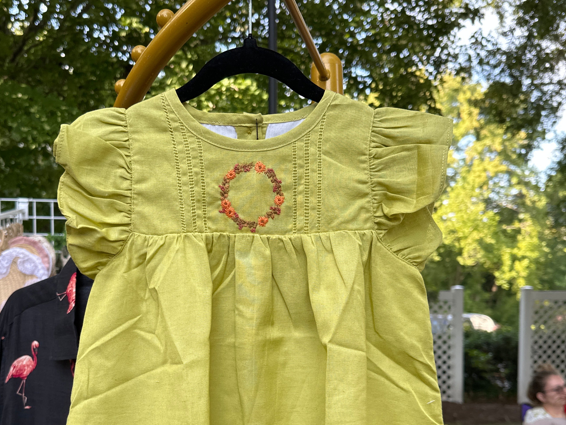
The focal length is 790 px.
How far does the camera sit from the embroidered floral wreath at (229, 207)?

roughly 71.6 cm

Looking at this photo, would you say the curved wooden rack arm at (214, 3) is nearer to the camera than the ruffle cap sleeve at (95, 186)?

no

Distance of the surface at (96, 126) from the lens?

roughly 70.4 cm

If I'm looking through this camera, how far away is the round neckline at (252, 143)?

roughly 71.3 cm

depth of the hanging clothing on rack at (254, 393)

roughly 72.1 cm

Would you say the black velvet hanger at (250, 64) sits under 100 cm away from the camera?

yes

